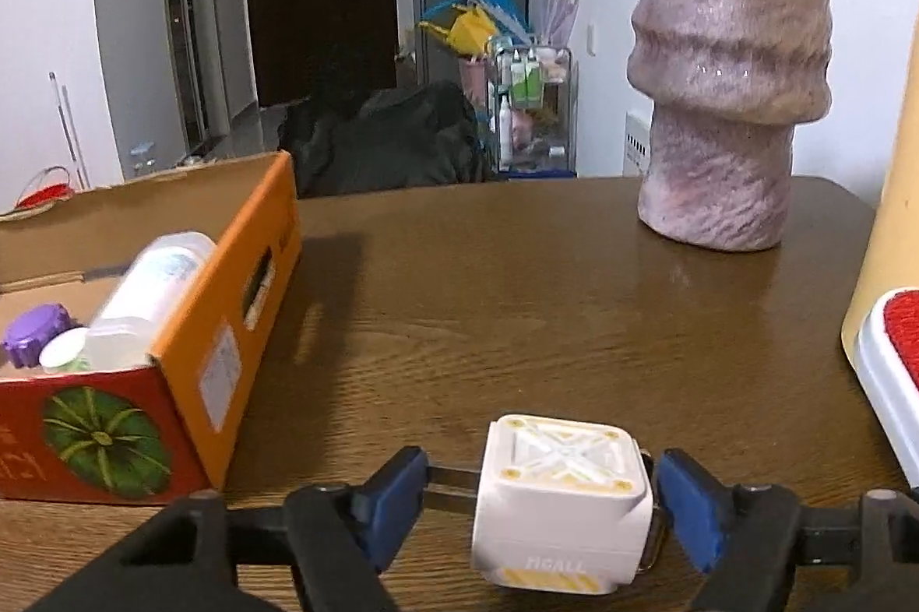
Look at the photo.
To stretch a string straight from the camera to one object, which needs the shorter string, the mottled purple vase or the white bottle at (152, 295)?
The white bottle.

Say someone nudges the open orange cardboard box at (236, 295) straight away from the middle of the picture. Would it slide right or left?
Left.

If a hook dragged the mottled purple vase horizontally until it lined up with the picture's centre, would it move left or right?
Left.

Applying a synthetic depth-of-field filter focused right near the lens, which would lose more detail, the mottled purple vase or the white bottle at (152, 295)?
The mottled purple vase.

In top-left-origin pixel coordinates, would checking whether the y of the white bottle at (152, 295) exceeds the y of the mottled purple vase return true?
Yes.

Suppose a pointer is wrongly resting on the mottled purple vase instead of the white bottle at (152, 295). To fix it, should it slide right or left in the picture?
Left.

